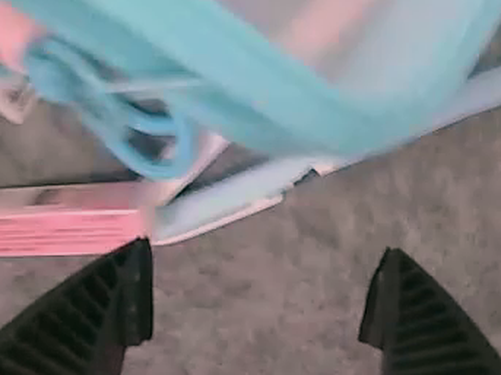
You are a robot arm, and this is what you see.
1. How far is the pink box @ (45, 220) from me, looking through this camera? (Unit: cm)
20.6
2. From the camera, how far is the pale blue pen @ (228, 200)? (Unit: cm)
20.9
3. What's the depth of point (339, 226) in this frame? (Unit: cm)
22.4
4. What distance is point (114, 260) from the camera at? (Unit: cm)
12.1
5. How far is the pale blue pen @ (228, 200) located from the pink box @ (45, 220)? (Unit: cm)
5.8
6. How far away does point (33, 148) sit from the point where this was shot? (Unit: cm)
20.7
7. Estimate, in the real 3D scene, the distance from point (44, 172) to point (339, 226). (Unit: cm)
9.9
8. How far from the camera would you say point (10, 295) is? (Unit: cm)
22.9
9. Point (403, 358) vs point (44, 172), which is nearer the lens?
point (403, 358)
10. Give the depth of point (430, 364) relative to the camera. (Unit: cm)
10.0
